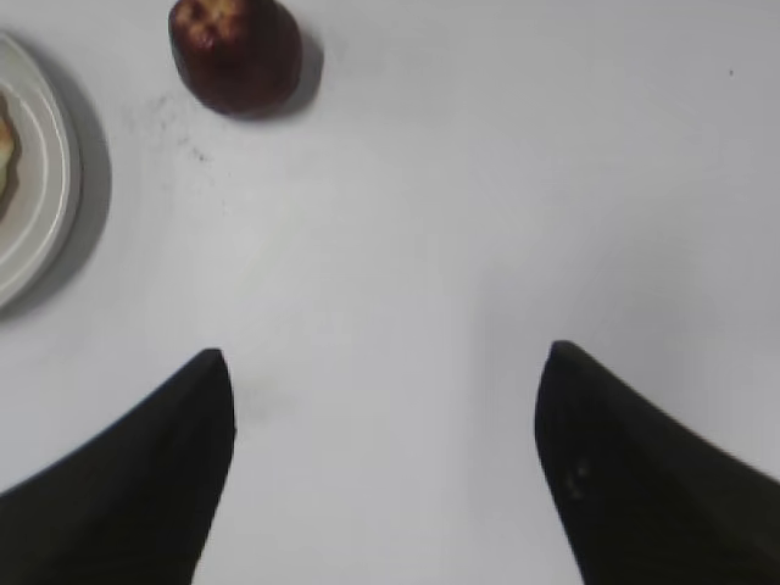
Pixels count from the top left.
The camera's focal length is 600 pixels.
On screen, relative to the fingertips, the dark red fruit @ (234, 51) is higher.
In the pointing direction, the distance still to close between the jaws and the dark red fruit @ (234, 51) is 22.0 centimetres.
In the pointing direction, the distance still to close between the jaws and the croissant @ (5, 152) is 25.9 centimetres.
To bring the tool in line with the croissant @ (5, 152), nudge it left.
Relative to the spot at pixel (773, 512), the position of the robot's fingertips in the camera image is higher.
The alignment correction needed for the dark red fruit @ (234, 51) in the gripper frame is 7.1 centimetres left and 4.8 centimetres up.
